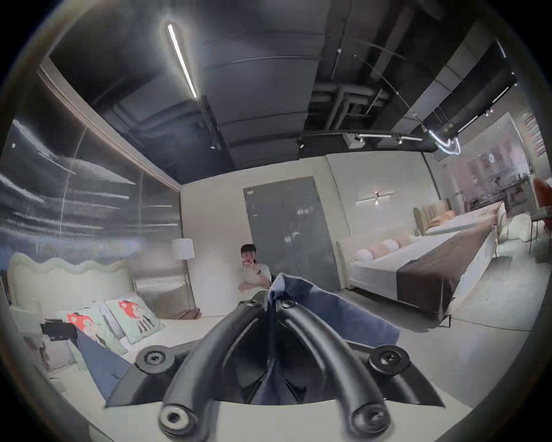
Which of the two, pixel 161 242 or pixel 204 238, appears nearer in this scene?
pixel 161 242

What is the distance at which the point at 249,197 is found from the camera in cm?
313.6

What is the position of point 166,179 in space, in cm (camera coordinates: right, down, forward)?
(-204.3, -78.2, 255.0)

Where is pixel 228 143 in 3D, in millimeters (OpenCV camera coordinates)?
(-762, -1275, 2386)

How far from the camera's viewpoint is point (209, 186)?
3156 millimetres

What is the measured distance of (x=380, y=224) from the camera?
10.090 ft

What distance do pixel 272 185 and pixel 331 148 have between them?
65.96 inches

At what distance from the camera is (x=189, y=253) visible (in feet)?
7.281

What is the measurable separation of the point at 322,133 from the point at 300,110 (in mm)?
725

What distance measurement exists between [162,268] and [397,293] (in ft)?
10.217

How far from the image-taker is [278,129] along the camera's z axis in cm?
231.2

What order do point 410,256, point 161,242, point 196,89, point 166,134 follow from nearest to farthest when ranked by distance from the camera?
point 196,89 → point 410,256 → point 161,242 → point 166,134

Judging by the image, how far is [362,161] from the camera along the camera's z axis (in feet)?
10.986

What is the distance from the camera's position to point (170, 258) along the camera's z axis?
230.6 cm

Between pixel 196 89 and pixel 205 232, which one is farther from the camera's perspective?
pixel 205 232

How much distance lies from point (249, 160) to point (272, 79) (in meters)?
1.774

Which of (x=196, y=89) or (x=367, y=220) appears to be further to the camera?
(x=367, y=220)

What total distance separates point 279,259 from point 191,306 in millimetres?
1865

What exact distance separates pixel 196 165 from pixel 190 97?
5.958ft

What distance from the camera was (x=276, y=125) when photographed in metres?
2.233

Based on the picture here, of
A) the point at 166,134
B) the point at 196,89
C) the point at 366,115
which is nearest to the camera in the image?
the point at 196,89

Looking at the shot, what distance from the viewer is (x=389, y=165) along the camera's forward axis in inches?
132.67

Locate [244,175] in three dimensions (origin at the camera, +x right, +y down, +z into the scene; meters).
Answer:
(-0.638, -0.938, 3.216)
